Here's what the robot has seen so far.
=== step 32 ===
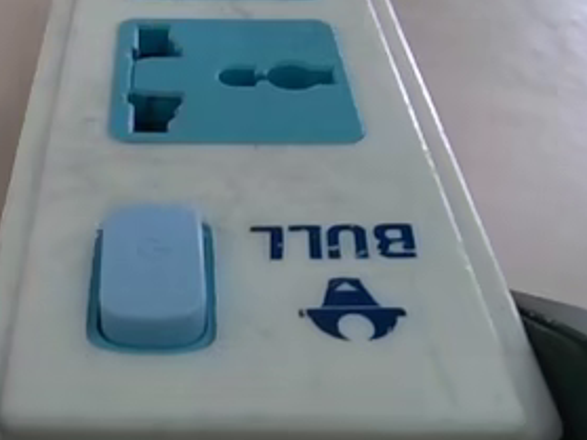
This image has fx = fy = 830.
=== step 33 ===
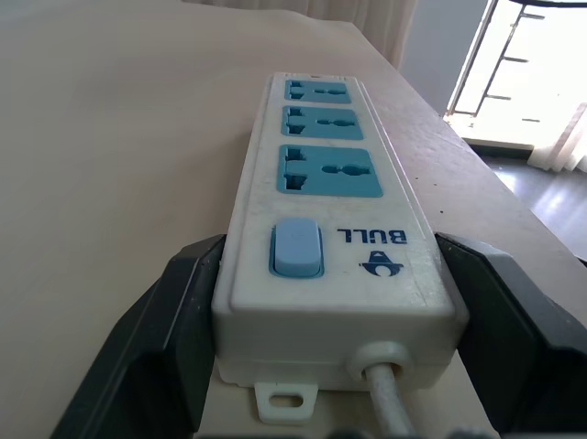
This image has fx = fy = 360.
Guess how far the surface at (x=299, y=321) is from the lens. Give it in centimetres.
7.8
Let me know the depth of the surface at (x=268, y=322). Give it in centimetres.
7.9
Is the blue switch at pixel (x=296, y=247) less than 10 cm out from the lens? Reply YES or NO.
YES
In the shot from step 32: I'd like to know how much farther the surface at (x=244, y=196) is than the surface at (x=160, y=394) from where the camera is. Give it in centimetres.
2.4
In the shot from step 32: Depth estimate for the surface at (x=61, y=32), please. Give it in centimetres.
12.9
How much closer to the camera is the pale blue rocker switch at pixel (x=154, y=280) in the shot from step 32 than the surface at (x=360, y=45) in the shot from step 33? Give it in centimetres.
37.1
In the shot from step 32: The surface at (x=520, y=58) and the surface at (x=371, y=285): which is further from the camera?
surface at (x=520, y=58)
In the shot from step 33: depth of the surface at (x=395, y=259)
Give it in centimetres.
9.0
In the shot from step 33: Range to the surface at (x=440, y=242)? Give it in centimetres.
9.7
